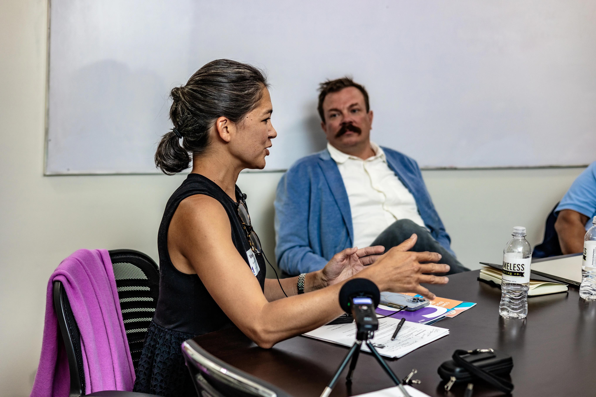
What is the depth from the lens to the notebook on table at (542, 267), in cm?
164.6
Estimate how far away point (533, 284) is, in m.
1.395
